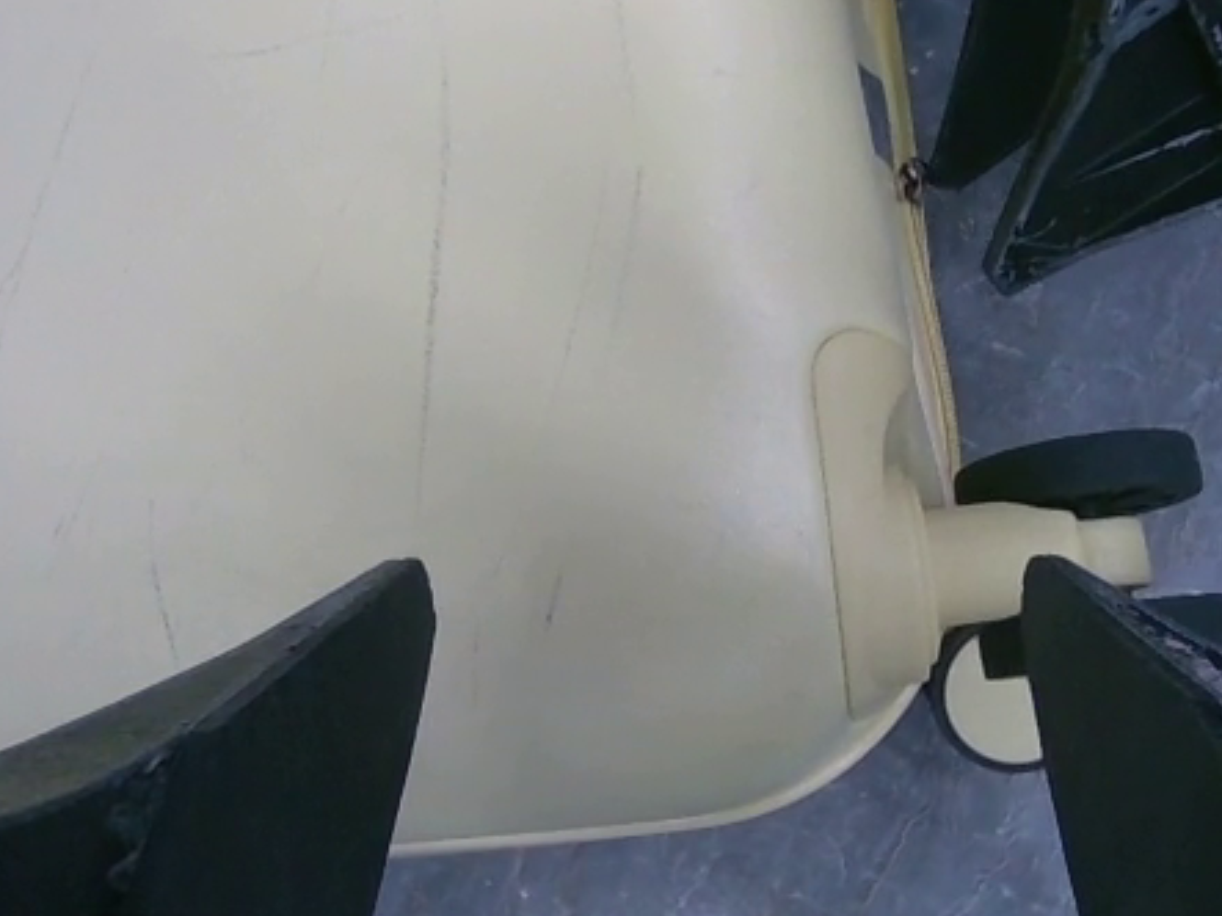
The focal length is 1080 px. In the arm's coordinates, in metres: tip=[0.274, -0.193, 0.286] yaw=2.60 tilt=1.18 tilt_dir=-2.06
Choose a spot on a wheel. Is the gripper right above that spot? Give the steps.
Wheel: pixel (1079, 473)
Going straight down, the gripper lands at: (760, 626)
Error right in the image: about 0.065 m
Error up in the image: about 0.033 m
Image right, in the arm's axes = (cos(yaw), sin(yaw)) = (cos(2.60), sin(2.60)) = (-0.857, 0.516)
Image up, in the arm's axes = (-sin(yaw), cos(yaw)) = (-0.516, -0.857)
Move = error right * image right + error up * image up = 0.065 * (-0.857, 0.516) + 0.033 * (-0.516, -0.857) = (-0.073, 0.005) m
Goal = tip + move = (0.274, -0.193) + (-0.073, 0.005) = (0.201, -0.188) m
Distance to move = sqrt((-0.073)^2 + 0.005^2) = 0.073 m
Lined up (within 0.02 m)? 0.073 >= 0.02, so no
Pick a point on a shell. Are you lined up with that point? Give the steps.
Shell: pixel (390, 246)
Going straight down, the gripper lands at: (760, 626)
Error right in the image: about -0.073 m
Error up in the image: about 0.077 m
Image right, in the arm's axes = (cos(yaw), sin(yaw)) = (cos(2.60), sin(2.60)) = (-0.857, 0.516)
Image up, in the arm's axes = (-sin(yaw), cos(yaw)) = (-0.516, -0.857)
Move = error right * image right + error up * image up = -0.073 * (-0.857, 0.516) + 0.077 * (-0.516, -0.857) = (0.023, -0.104) m
Goal = tip + move = (0.274, -0.193) + (0.023, -0.104) = (0.297, -0.297) m
Distance to move = sqrt(0.023^2 + (-0.104)^2) = 0.107 m
Lined up (within 0.02 m)? 0.107 >= 0.02, so no
